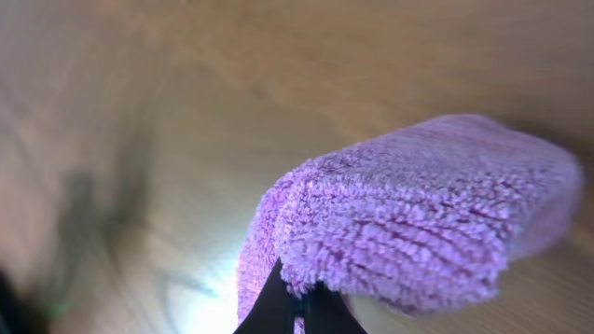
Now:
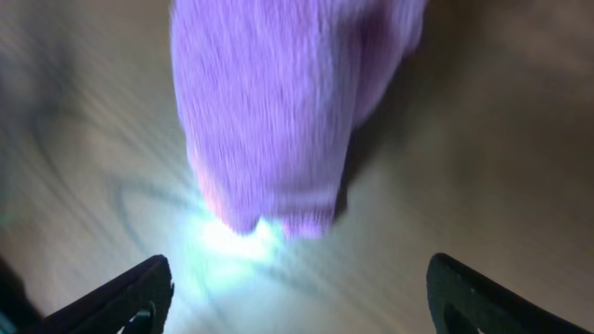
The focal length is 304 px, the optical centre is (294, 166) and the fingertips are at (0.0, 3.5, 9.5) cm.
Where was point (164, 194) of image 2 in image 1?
[200, 286]
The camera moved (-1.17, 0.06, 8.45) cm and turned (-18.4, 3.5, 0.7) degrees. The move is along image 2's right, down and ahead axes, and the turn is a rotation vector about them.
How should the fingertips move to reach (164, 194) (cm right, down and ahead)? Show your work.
Same point in image 1: (200, 286)
Lens distortion: small
Without the rotation = (200, 286) rotated by (18.4, -3.5, -0.7) degrees = (187, 185)
Disparity in x = 187 - 164 = 23 px
Pixels from centre = 187 - 294 = -107 px
Depth = (focal length * move right - pixels from centre * move ahead) / disparity = (304 * (-1.17) - (-107) * 8.45) / 23 = (-355.68 - (-904.15)) / 23 = 548.47 / 23 = 23.8 cm
Right of the camera = (x - centre x) * depth / focal length = (164 - 294) * 23.8 / 304 = -10.2 cm
Down from the camera = (y - centre y) * depth / focal length = (194 - 166) * 23.8 / 304 = 2.2 cm
From the fingertips = (right, down, depth) - fingertips = (-10.2, 2.2, 23.8) - (0.0, 3.5, 9.5) = (-10.2, -1.3, 14.3) cm
Between the fingers? no
